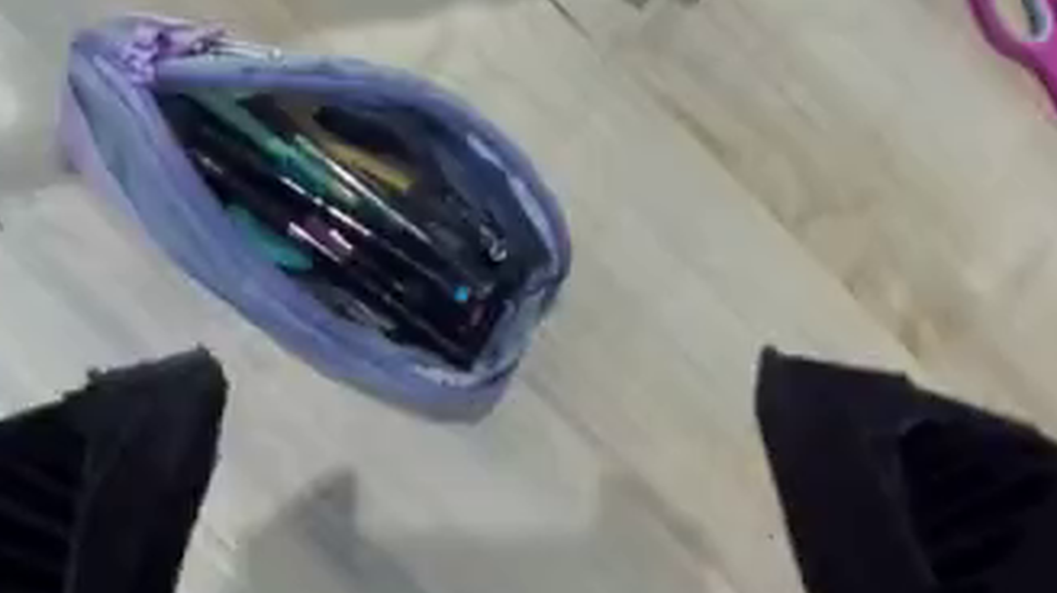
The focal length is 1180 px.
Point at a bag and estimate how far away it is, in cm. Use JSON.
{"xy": [178, 88], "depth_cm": 42.3}
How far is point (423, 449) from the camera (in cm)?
50.6
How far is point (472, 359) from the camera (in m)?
0.479
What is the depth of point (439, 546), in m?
0.501
